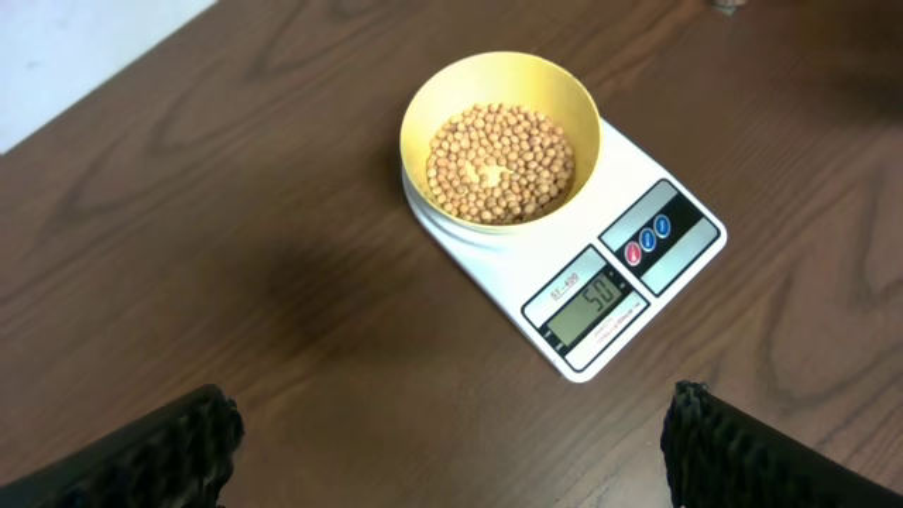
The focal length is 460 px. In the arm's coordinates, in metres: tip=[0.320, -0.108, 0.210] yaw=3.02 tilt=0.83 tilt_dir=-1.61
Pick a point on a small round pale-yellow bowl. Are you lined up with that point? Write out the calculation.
Small round pale-yellow bowl: at (425, 110)
Spot straight below the gripper: (482, 429)
Error right in the picture ≈ -0.033 m
Error up in the picture ≈ 0.193 m
Picture right, in the arm's axes = (cos(yaw), sin(yaw)) = (cos(3.02), sin(3.02)) = (-0.993, 0.121)
Picture up, in the arm's axes = (-sin(yaw), cos(yaw)) = (-0.121, -0.993)
Move = error right × picture right + error up × picture up = -0.033 × (-0.993, 0.121) + 0.193 × (-0.121, -0.993) = (0.009, -0.196) m
Target = tip + move = (0.320, -0.108) + (0.009, -0.196) = (0.329, -0.304) m
Length of the move = √(0.009² + (-0.196)²) = 0.196 m
Lined up (within 0.02 m)? 0.196 ≥ 0.02, so no
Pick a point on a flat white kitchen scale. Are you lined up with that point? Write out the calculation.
Flat white kitchen scale: at (529, 268)
Spot straight below the gripper: (482, 429)
Error right in the picture ≈ 0.033 m
Error up in the picture ≈ 0.101 m
Picture right, in the arm's axes = (cos(yaw), sin(yaw)) = (cos(3.02), sin(3.02)) = (-0.993, 0.121)
Picture up, in the arm's axes = (-sin(yaw), cos(yaw)) = (-0.121, -0.993)
Move = error right × picture right + error up × picture up = 0.033 × (-0.993, 0.121) + 0.101 × (-0.121, -0.993) = (-0.045, -0.096) m
Target = tip + move = (0.320, -0.108) + (-0.045, -0.096) = (0.275, -0.204) m
Length of the move = √((-0.045)² + (-0.096)²) = 0.106 m
Lined up (within 0.02 m)? 0.106 ≥ 0.02, so no
